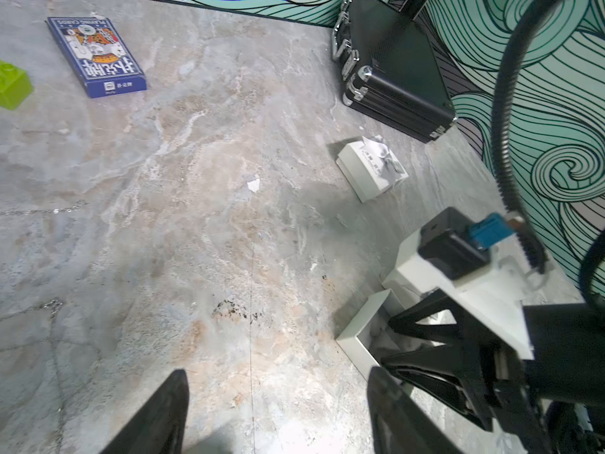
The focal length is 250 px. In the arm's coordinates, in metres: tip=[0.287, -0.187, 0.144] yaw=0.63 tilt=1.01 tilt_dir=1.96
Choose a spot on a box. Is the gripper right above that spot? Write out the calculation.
Box: at (107, 70)
Spot straight below the gripper: (218, 377)
Gap right in the image ≈ -0.149 m
Gap up in the image ≈ 0.264 m
Image right, in the arm's axes = (cos(yaw), sin(yaw)) = (cos(0.63), sin(0.63)) = (0.808, 0.589)
Image up, in the arm's axes = (-sin(yaw), cos(yaw)) = (-0.589, 0.808)
Move = gap right * image right + gap up * image up = -0.149 * (0.808, 0.589) + 0.264 * (-0.589, 0.808) = (-0.276, 0.126) m
Target = tip + move = (0.287, -0.187) + (-0.276, 0.126) = (0.011, -0.061) m
Distance to move = sqrt((-0.276)^2 + 0.126^2) = 0.303 m
Lined up (within 0.02 m)? 0.303 >= 0.02, so no
